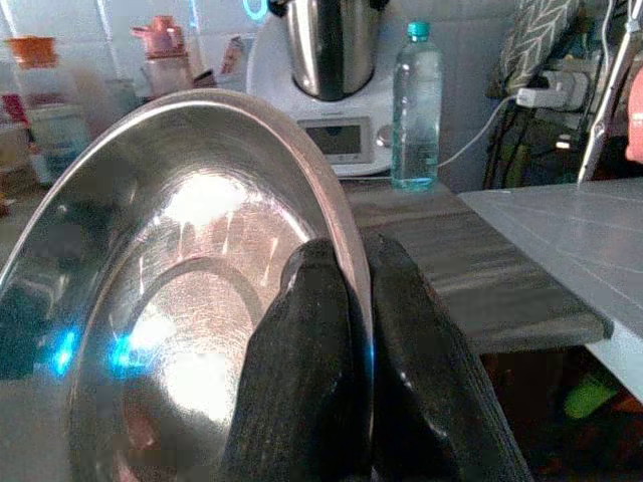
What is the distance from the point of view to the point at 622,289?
13.48 inches

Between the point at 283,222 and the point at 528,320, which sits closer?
the point at 283,222

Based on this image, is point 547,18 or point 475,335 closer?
point 475,335

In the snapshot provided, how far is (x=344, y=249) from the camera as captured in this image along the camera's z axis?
0.250 ft

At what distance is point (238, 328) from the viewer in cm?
13.6

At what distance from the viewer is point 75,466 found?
15.3 centimetres

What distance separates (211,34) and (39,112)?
1.172 feet

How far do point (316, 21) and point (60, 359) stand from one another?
602 millimetres

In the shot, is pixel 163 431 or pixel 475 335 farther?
pixel 475 335

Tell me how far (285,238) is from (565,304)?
285mm

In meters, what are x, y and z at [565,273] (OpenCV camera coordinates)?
(0.221, 0.032, 0.372)

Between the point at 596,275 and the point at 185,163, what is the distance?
1.220 ft

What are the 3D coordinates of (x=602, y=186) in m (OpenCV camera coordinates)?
(0.405, -0.076, 0.589)

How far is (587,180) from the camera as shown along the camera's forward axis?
620 mm

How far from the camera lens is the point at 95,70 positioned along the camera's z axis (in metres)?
0.84

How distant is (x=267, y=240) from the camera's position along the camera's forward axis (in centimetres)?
13.8

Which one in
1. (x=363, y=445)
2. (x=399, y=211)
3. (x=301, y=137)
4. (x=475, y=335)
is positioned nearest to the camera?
(x=363, y=445)

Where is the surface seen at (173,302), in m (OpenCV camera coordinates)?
(-0.059, 0.025, 0.158)

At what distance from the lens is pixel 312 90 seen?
688 mm

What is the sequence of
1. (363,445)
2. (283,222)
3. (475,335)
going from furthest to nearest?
(475,335), (283,222), (363,445)

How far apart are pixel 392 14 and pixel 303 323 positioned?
2.474 feet

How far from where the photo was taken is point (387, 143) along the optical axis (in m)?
0.65

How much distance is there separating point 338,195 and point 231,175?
0.237ft
